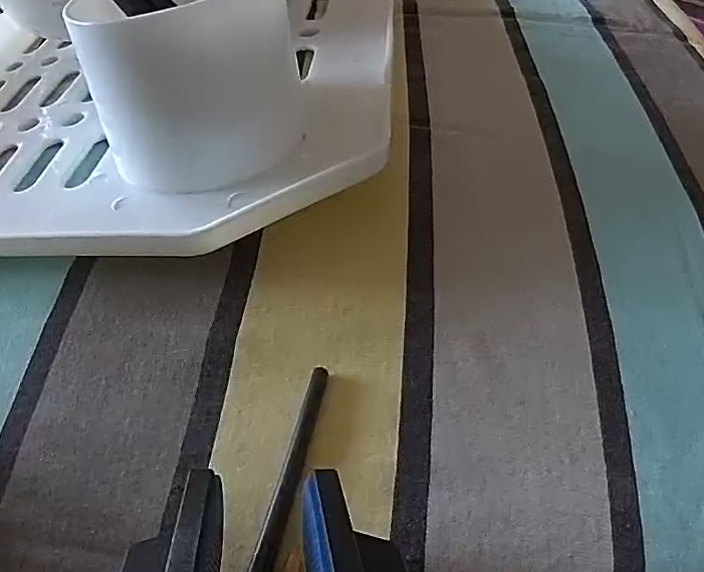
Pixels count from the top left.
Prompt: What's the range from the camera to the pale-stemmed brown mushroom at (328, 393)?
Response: No pale-stemmed brown mushroom in view, so I can't say.

